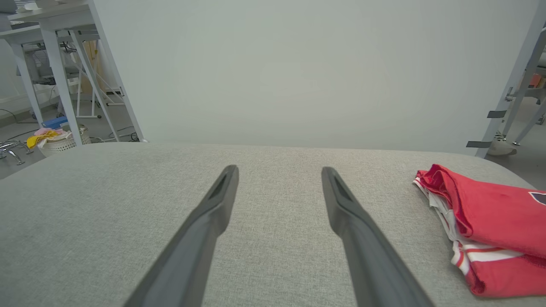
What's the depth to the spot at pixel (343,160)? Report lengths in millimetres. Approximately 405 mm.
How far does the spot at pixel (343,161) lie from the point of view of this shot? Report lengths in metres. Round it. Approximately 0.40 m.
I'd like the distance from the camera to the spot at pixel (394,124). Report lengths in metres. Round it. Approximately 0.62 m.
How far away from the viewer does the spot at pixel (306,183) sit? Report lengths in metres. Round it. Approximately 0.34 m.
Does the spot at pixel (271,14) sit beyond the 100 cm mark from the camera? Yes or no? No.
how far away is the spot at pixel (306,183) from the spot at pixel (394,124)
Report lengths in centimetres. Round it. Approximately 44 cm.
